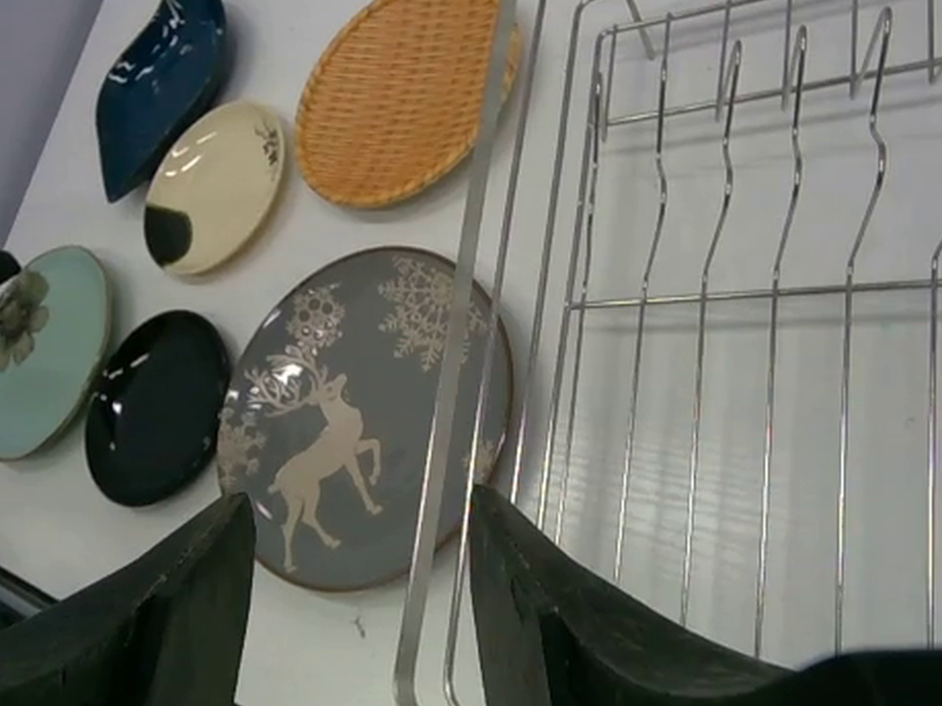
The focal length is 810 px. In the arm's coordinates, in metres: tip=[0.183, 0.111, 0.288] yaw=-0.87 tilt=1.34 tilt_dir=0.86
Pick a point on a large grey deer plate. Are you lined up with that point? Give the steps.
Large grey deer plate: pixel (333, 382)
Going straight down, the gripper lands at: (719, 643)
Offset right in the picture ≈ -0.205 m
Offset up in the picture ≈ 0.174 m
Picture right, in the arm's axes = (cos(yaw), sin(yaw)) = (cos(-0.87), sin(-0.87)) = (0.645, -0.764)
Picture up, in the arm's axes = (-sin(yaw), cos(yaw)) = (0.764, 0.645)
Move = offset right × picture right + offset up × picture up = -0.205 × (0.645, -0.764) + 0.174 × (0.764, 0.645) = (0.001, 0.269) m
Target = tip + move = (0.183, 0.111) + (0.001, 0.269) = (0.184, 0.380) m
Distance to move = √(0.001² + 0.269²) = 0.269 m
Lined up (within 0.02 m)? 0.269 ≥ 0.02, so no
